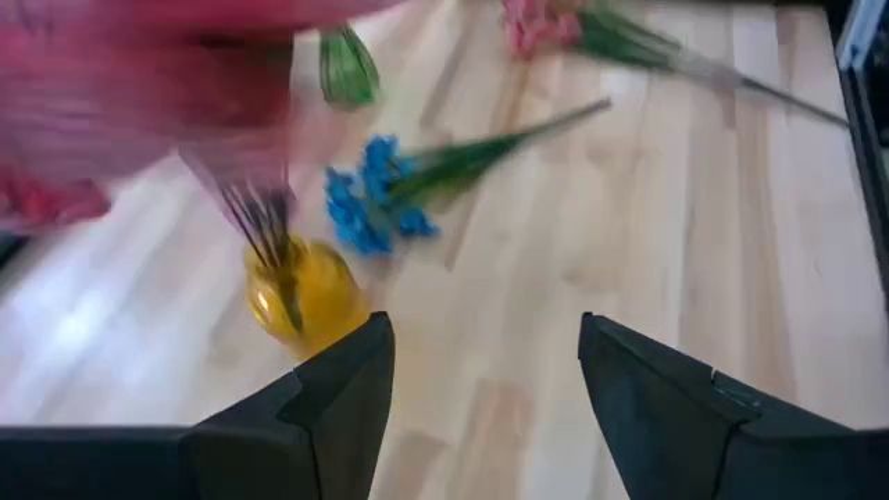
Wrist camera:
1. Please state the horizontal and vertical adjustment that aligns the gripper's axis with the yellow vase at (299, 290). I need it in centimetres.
Left by 10cm / down by 5cm
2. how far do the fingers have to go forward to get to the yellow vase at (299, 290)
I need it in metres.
0.14m
